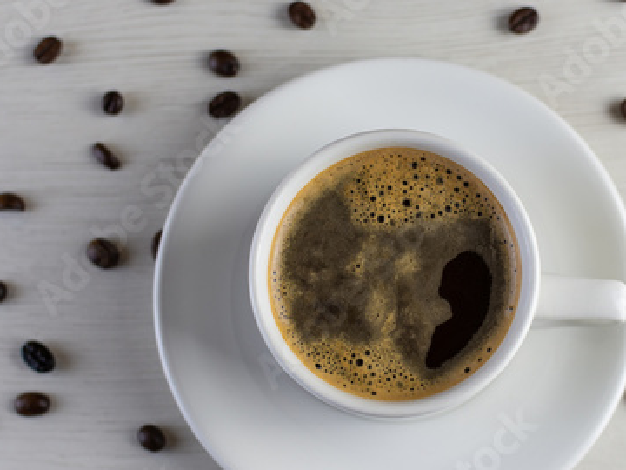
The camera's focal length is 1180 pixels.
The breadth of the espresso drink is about 7.6 centimetres.
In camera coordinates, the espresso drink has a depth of 35.8 centimetres.
